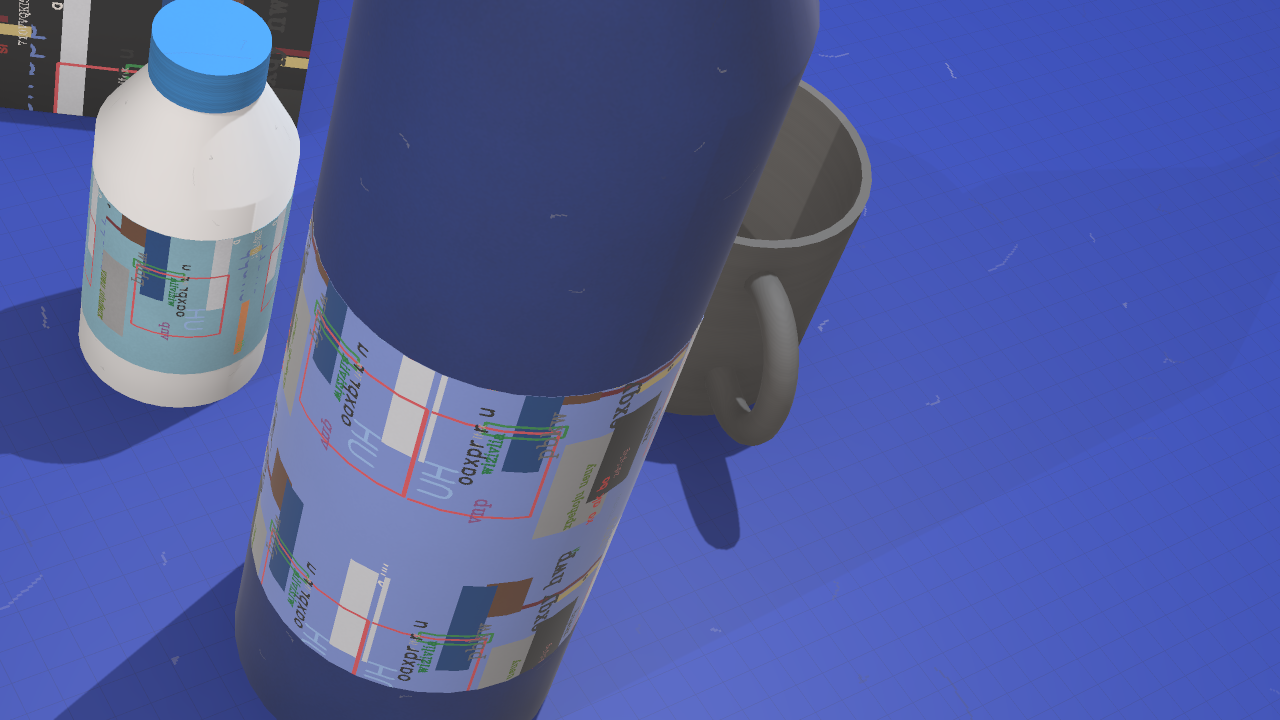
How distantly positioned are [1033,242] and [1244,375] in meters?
0.09

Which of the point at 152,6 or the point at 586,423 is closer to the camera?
the point at 586,423

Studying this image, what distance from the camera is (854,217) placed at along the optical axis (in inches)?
23.83

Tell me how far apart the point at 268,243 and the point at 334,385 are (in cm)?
12.7

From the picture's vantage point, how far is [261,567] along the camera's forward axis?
51.3 centimetres

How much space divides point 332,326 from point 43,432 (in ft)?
0.58

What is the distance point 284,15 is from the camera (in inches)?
25.07

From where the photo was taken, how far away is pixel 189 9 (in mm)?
530

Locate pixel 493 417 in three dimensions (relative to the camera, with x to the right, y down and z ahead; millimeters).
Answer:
(-30, 12, 429)

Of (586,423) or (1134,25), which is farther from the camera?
(1134,25)

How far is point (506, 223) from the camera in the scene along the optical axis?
15.31 inches

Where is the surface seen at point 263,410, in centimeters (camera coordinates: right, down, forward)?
(-10.9, 1.5, 60.2)

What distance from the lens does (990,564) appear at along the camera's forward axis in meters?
0.63

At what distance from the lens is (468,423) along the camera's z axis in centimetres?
43.1

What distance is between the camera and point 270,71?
2.144ft

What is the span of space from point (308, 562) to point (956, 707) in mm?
206

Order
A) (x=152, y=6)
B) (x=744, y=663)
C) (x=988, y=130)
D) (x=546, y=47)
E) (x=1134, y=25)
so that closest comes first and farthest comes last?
(x=546, y=47) → (x=744, y=663) → (x=152, y=6) → (x=988, y=130) → (x=1134, y=25)

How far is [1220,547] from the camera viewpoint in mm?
663

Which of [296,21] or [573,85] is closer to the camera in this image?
[573,85]

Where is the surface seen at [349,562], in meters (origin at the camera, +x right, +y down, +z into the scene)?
(-0.067, 0.046, 0.477)

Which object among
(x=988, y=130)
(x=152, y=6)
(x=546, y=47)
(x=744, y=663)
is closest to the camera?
(x=546, y=47)

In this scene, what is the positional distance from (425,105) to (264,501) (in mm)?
157

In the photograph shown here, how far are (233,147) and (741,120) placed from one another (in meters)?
0.20
